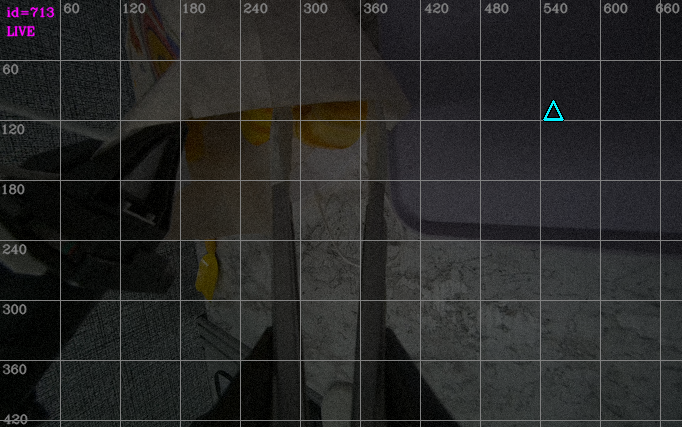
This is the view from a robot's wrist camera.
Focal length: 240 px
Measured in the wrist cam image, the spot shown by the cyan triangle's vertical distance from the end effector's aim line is 2.8 in up.
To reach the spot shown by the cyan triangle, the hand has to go right.
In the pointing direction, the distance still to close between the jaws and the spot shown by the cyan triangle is 3.6 in.
